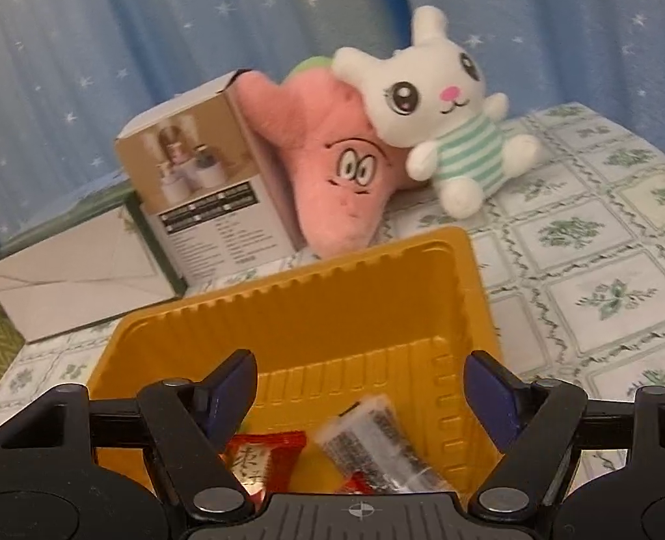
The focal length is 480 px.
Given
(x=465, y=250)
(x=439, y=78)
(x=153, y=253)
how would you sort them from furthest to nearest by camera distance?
1. (x=153, y=253)
2. (x=439, y=78)
3. (x=465, y=250)

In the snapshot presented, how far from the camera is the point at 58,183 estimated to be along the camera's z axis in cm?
95.5

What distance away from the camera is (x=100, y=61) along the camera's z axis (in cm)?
73.5

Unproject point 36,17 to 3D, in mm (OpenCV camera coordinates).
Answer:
(-562, -458, 694)

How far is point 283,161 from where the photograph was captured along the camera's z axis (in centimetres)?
48.3

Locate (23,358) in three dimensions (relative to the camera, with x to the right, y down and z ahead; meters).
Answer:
(-0.410, 0.121, 0.545)

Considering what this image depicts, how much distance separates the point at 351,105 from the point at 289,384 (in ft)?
0.868

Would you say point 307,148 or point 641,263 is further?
point 307,148

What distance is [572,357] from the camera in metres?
0.263

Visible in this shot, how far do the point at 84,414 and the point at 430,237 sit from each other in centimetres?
24.7

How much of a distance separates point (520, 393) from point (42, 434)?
0.318 feet

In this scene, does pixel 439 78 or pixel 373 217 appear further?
pixel 373 217

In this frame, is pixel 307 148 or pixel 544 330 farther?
pixel 307 148

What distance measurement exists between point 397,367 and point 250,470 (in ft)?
0.386

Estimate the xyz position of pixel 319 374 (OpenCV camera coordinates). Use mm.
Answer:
(-10, 73, 335)

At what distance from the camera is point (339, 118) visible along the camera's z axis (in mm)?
446

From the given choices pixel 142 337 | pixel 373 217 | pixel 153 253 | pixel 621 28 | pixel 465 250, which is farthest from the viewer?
pixel 621 28

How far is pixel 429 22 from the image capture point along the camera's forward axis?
0.417 metres

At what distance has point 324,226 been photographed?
1.387 ft

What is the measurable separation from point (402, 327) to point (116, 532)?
0.280 meters

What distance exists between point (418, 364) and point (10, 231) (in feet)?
4.077

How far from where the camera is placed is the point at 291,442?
10.44 inches

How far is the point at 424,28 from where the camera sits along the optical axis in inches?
16.49
